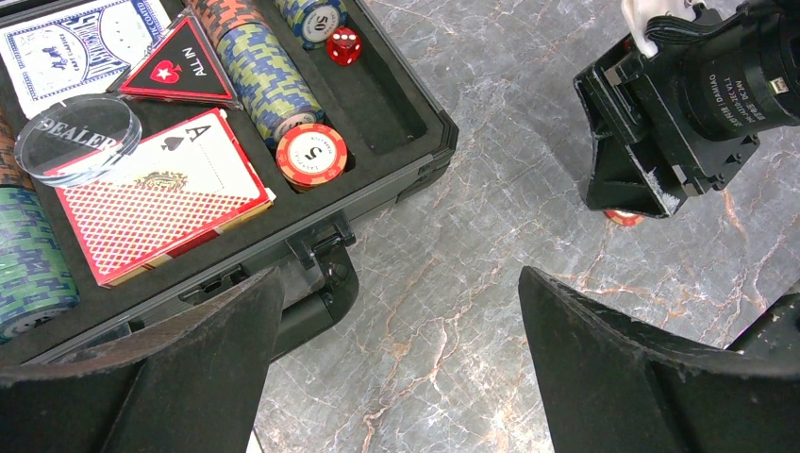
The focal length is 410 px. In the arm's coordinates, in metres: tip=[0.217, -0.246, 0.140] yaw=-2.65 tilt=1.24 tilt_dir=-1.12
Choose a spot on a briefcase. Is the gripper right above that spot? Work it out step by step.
Briefcase: at (401, 179)
Going straight down, the gripper lands at: (378, 323)
Offset right in the image ~ 0.009 m
Offset up in the image ~ 0.078 m
Image right, in the arm's axes = (cos(yaw), sin(yaw)) = (cos(-2.65), sin(-2.65)) = (-0.882, -0.472)
Image up, in the arm's axes = (-sin(yaw), cos(yaw)) = (0.472, -0.882)
Move = offset right * image right + offset up * image up = 0.009 * (-0.882, -0.472) + 0.078 * (0.472, -0.882) = (0.029, -0.073) m
Target = tip + move = (0.217, -0.246) + (0.029, -0.073) = (0.246, -0.319) m
Distance to move = sqrt(0.029**2 + (-0.073)**2) = 0.079 m
Lined up (within 0.02 m)? 0.079 >= 0.02, so no
